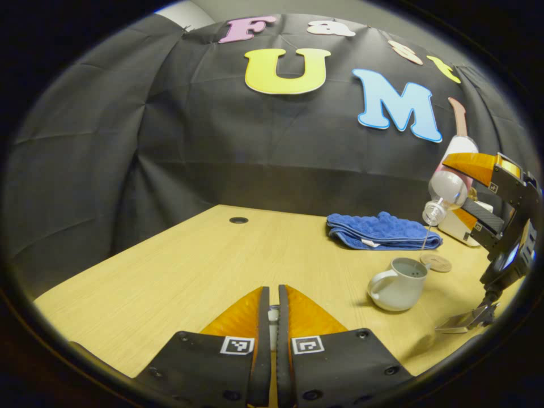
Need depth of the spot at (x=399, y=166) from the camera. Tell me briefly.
The camera is separated from the spot at (x=399, y=166) by 0.532 m.

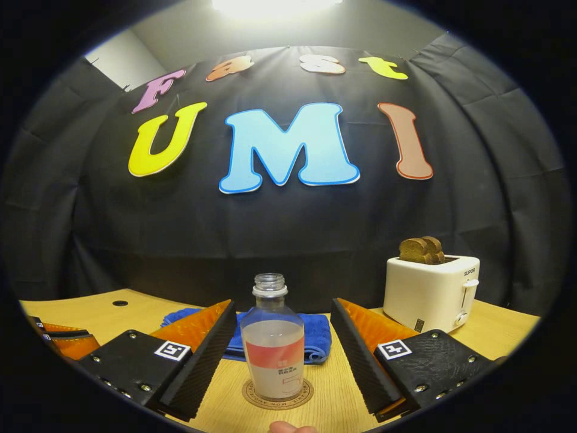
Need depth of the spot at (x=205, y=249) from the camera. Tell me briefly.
The camera is separated from the spot at (x=205, y=249) by 0.461 m.

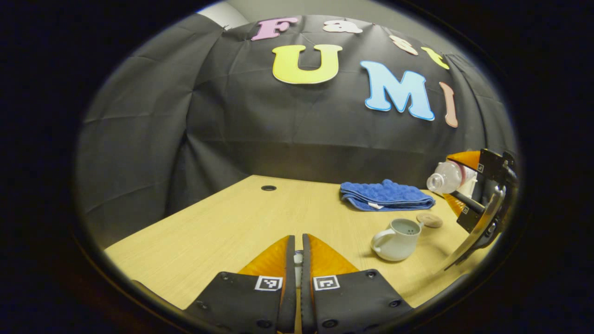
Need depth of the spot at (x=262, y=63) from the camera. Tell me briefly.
The camera is separated from the spot at (x=262, y=63) by 0.533 m.

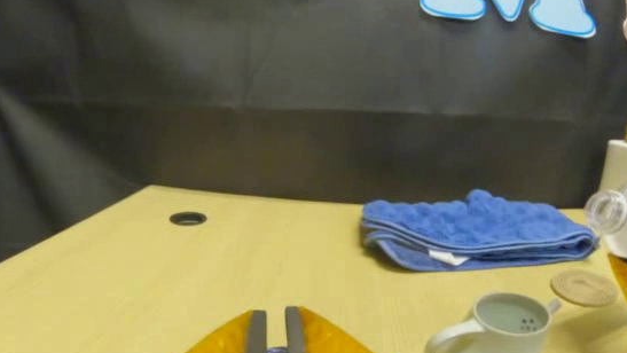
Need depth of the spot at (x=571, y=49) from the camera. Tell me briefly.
The camera is separated from the spot at (x=571, y=49) by 0.557 m.

